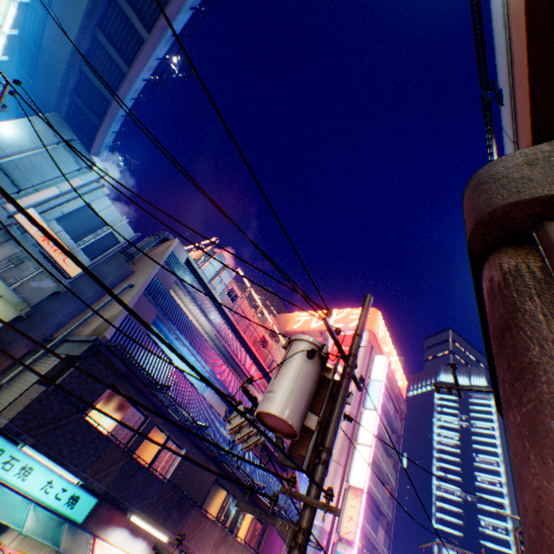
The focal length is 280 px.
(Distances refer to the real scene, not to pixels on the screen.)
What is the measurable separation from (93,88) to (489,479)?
91.1 metres

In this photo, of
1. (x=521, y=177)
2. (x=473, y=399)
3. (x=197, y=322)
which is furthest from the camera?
(x=473, y=399)

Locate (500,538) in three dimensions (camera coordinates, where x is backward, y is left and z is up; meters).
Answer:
(-50.94, -41.15, -48.15)

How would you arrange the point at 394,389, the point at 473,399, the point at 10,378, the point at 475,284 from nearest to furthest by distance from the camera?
the point at 475,284 → the point at 10,378 → the point at 394,389 → the point at 473,399

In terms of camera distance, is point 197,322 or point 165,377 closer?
point 165,377

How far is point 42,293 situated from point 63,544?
8162 mm

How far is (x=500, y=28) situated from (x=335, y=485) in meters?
27.5

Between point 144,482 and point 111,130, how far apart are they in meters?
31.3

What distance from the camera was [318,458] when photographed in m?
4.26

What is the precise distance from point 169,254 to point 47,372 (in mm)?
9255

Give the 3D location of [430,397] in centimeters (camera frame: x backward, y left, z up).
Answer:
(-7688, -4264, -3351)

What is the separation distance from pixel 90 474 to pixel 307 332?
28.6m

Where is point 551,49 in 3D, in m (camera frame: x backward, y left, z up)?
(-3.07, -3.05, 2.52)

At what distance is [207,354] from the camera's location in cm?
1591

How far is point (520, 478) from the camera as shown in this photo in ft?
5.72

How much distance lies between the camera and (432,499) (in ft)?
196

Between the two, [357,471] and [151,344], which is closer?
[151,344]

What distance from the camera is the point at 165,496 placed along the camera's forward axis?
10453mm

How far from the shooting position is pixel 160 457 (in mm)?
12172

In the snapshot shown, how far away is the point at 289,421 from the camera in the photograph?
4.22m

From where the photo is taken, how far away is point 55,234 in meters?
10.9

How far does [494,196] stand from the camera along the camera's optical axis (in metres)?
3.10

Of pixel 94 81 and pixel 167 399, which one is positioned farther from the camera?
pixel 94 81
